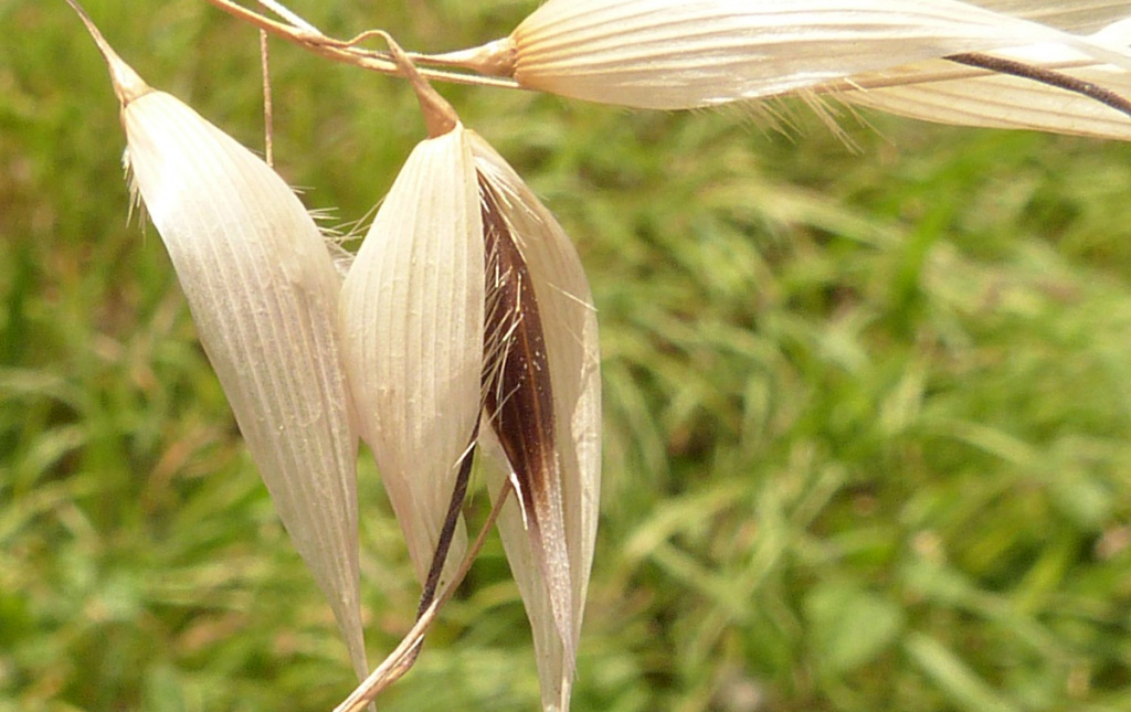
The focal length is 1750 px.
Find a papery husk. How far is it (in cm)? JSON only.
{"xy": [261, 322], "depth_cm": 5.9}
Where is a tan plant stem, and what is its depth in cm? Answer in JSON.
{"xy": [267, 102], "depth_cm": 6.5}
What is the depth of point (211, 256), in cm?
5.8
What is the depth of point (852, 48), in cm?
5.8
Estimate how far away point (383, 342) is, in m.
0.060
